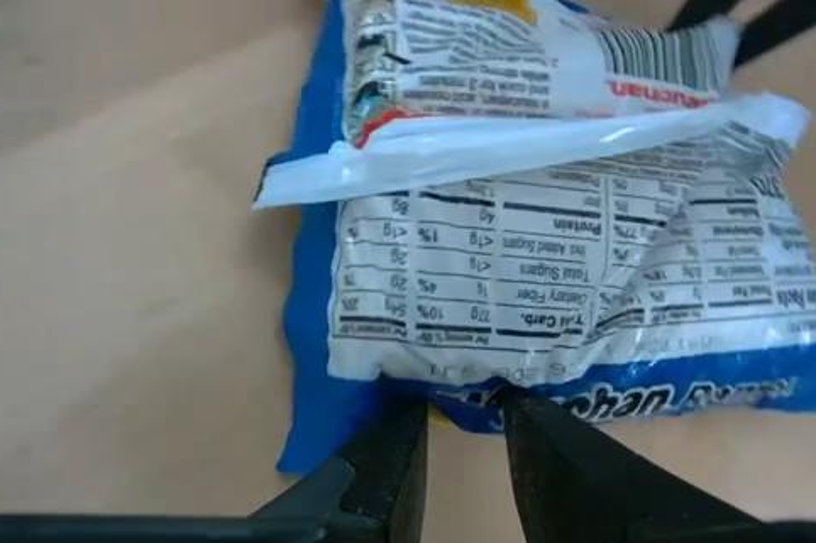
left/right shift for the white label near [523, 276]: Right: 1.1 cm.
